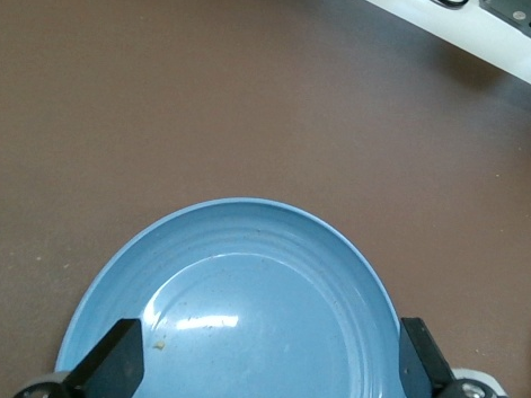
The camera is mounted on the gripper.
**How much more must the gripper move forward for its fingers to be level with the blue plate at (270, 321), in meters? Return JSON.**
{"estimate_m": 0.103}

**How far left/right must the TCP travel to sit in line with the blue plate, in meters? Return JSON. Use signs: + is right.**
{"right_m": -0.009}

